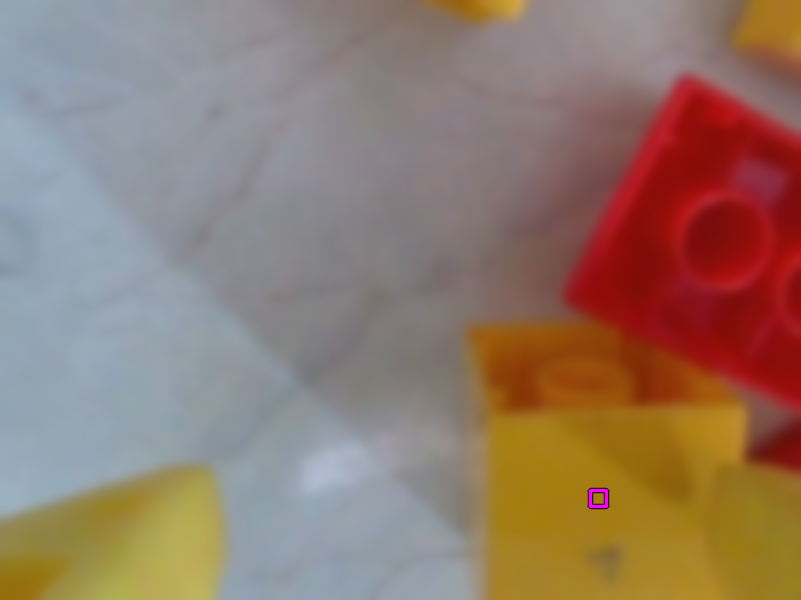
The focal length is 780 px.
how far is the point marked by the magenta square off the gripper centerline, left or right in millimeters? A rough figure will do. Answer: right by 17mm
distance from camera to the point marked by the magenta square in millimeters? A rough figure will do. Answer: 97mm
